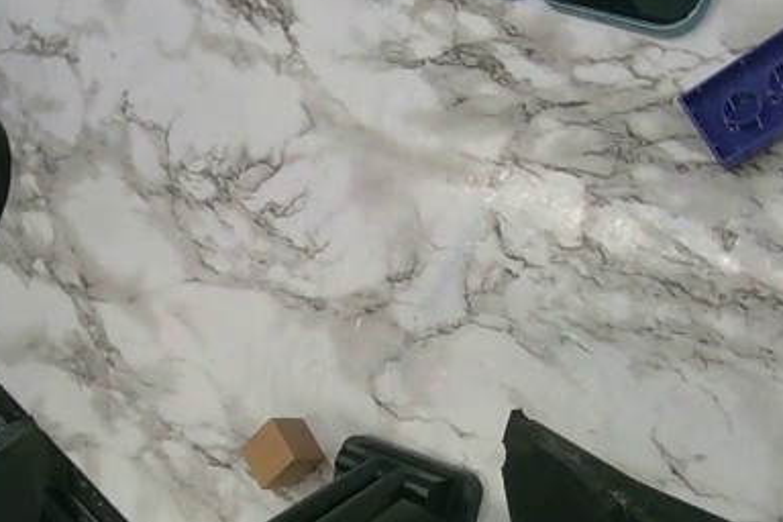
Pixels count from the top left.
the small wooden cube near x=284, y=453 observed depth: 37 cm.
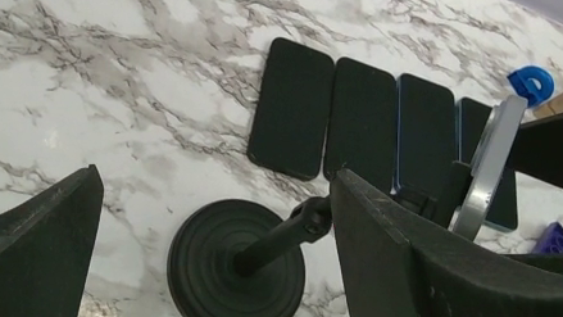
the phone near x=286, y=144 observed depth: 47 cm.
